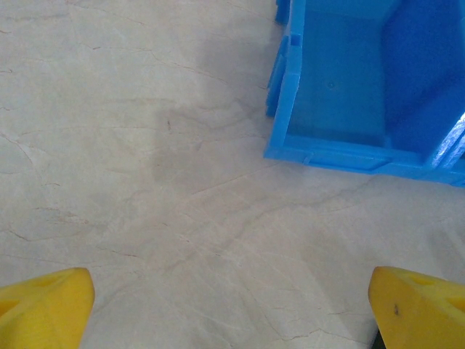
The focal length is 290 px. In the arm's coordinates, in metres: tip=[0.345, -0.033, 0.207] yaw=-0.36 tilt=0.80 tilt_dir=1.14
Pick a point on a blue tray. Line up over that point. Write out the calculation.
Blue tray: pixel (367, 83)
Where the gripper would land: (215, 280)
Gap right in the image: about 0.180 m
Gap up in the image: about 0.218 m
Image right, in the arm's axes = (cos(yaw), sin(yaw)) = (cos(-0.36), sin(-0.36)) = (0.936, -0.352)
Image up, in the arm's axes = (-sin(yaw), cos(yaw)) = (0.352, 0.936)
Move = gap right * image right + gap up * image up = 0.180 * (0.936, -0.352) + 0.218 * (0.352, 0.936) = (0.245, 0.141) m
New position = tip + move = (0.345, -0.033) + (0.245, 0.141) = (0.590, 0.108) m
Distance to move = sqrt(0.245^2 + 0.141^2) = 0.283 m
Lined up before moving (within 0.02 m)? 0.283 >= 0.02, so no
